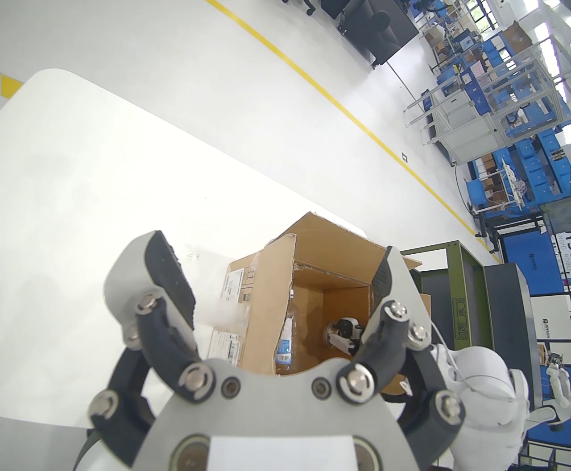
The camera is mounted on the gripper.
Measured in 3D, the distance from the point at (441, 298) to the point at (436, 200) is 8.1 feet.
Of the point at (436, 200) and the point at (345, 18), nearest the camera position is the point at (345, 18).
The scene depth at the point at (393, 240) is 6.9 feet.
The point at (458, 167) and the point at (345, 18) sit about 11.2 feet from each other.
The point at (142, 29) and the point at (47, 183) are 4.6 feet apart.
From where the picture was taken, the point at (458, 167) is about 13.2 feet away.
The scene depth at the point at (47, 183) is 1.1 feet.
Seen from the camera, the point at (142, 29) lies at a depth of 3.7 feet.
